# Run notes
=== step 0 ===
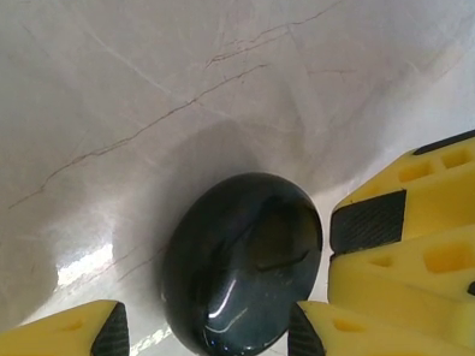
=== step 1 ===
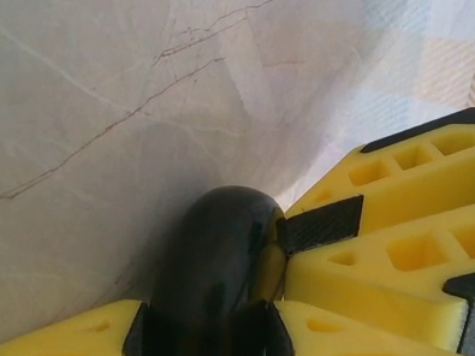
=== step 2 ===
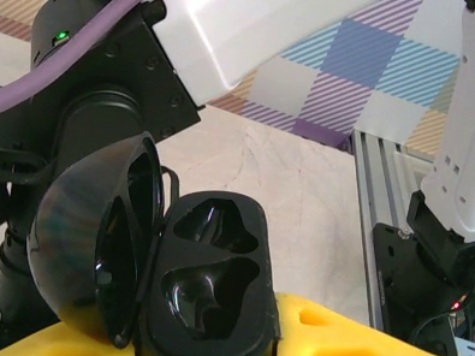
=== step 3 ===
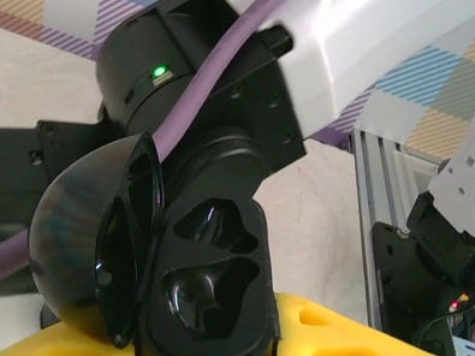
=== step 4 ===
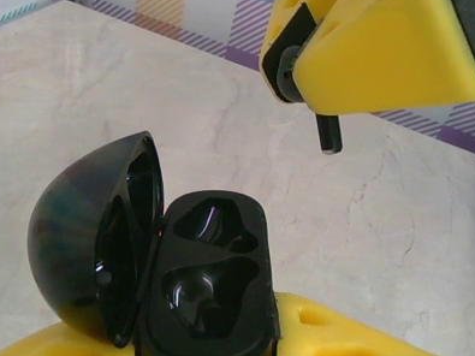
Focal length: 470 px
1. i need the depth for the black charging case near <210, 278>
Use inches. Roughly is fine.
3
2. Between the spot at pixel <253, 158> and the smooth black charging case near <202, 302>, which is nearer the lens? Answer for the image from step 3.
smooth black charging case near <202, 302>
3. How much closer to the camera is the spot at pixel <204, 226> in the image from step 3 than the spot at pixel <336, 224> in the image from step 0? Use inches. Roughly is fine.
2
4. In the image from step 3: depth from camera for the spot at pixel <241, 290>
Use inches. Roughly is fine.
3
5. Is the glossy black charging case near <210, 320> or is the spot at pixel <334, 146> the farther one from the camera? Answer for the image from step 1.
spot at pixel <334, 146>
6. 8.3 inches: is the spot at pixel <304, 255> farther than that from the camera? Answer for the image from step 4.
yes
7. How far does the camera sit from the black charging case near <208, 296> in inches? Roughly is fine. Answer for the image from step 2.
3
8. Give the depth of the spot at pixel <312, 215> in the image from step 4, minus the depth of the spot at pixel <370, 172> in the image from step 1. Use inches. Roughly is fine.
14
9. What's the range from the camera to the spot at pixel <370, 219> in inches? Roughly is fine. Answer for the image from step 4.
19
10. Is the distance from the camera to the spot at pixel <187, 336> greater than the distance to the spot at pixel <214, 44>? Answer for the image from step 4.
no
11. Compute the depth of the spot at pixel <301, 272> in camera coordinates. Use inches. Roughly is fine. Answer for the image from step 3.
20
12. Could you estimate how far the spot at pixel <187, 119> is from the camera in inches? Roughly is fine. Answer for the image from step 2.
8
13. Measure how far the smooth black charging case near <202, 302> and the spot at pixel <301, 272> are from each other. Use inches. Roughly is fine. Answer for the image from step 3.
17
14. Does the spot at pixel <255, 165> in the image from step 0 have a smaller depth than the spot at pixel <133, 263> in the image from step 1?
no
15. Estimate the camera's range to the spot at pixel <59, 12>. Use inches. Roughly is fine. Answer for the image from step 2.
8
